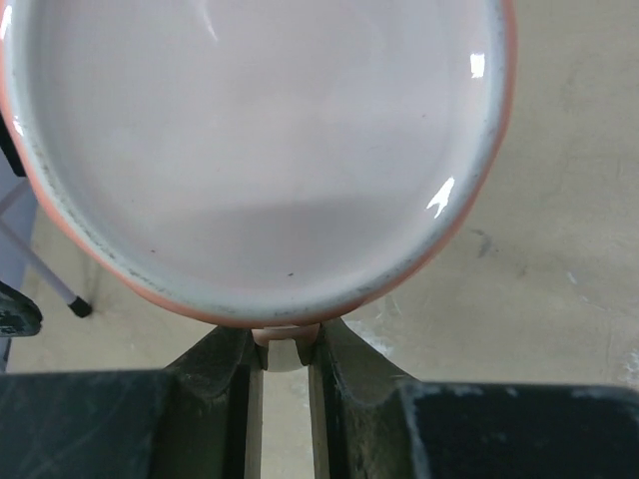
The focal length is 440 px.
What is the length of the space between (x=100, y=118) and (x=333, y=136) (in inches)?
1.73

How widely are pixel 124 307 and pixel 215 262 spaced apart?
47.0 centimetres

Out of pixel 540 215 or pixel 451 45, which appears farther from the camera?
pixel 540 215

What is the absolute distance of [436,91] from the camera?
3.39 inches

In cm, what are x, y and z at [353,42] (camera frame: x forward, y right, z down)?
(8.4, 0.6, -3.8)

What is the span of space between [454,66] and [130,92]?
0.203 ft

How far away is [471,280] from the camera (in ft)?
0.99

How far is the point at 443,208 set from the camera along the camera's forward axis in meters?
0.09

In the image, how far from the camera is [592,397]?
0.03 metres

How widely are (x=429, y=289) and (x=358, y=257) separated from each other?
0.24 metres

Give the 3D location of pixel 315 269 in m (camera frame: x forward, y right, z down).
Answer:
(0.083, -0.001, 0.006)

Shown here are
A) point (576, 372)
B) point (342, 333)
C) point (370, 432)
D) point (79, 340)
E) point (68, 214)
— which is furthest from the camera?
point (79, 340)

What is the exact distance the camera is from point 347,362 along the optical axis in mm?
83

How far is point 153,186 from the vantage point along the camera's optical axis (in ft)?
0.26

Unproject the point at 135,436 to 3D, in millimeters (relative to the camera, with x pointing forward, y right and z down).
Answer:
(31, -14, 15)

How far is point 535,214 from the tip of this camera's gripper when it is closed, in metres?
0.21

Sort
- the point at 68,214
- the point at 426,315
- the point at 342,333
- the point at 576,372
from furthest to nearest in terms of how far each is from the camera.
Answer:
1. the point at 426,315
2. the point at 576,372
3. the point at 342,333
4. the point at 68,214

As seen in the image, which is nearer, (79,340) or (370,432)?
(370,432)

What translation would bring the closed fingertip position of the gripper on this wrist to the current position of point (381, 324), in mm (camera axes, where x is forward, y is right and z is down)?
(184, 58, 37)

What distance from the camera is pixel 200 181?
82mm

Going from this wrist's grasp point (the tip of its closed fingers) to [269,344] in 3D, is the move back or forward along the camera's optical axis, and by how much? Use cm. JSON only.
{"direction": "back", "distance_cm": 4.2}

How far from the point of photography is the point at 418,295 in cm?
31.9

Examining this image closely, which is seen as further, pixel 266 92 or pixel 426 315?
pixel 426 315

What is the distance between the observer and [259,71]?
0.274 feet

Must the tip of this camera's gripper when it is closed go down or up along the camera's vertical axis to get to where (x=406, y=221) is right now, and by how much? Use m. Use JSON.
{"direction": "up", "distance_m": 0.032}
